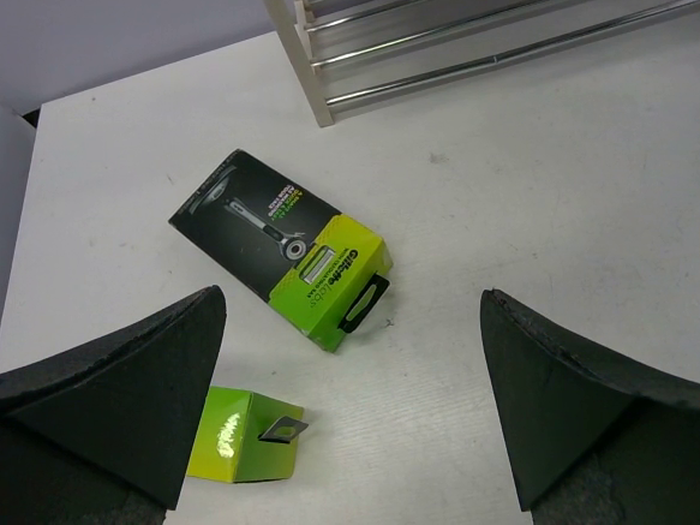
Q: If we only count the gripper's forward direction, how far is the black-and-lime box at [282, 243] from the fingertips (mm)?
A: 167
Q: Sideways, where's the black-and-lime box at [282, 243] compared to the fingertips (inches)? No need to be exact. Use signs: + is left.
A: +3
